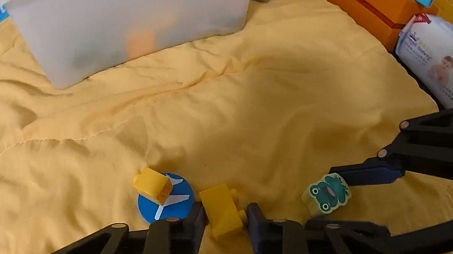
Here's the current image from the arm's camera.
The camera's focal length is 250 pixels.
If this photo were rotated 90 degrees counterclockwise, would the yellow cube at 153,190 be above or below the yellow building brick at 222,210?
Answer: below
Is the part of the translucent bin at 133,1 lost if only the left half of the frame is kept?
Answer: no
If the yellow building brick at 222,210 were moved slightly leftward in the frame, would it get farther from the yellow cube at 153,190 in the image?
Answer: no
